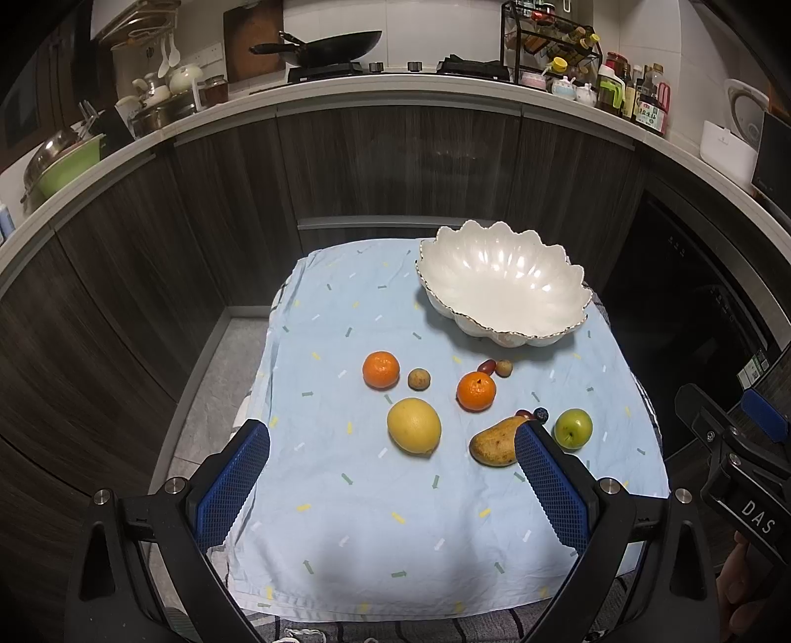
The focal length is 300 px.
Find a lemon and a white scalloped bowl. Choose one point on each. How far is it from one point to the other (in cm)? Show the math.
Lemon: pixel (413, 420), depth ≈ 29.5 cm
White scalloped bowl: pixel (512, 289), depth ≈ 49.6 cm
Gap across the image ≈ 25.1 cm
Depth gap = 49.6 − 29.5 = 20.1 cm
Total distance = √(gap across the image² + depth gap²) = √(25.1² + 20.1²) = 32.2 cm
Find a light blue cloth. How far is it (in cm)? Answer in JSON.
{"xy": [350, 528], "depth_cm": 26.1}
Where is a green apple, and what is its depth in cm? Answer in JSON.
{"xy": [575, 425], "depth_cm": 28.7}
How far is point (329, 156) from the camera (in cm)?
64.4
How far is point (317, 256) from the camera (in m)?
0.56
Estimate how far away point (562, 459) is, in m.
0.08
